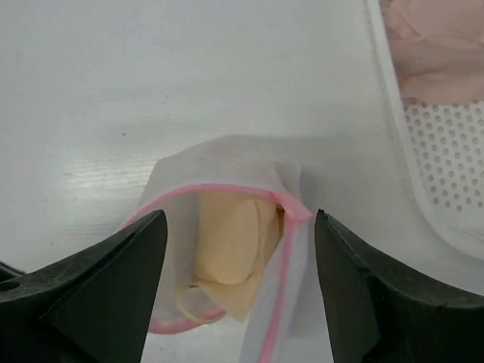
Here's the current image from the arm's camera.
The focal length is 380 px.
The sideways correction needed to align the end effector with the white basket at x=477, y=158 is 23.6 cm to the right.
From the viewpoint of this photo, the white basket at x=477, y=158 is 38.5 cm away.
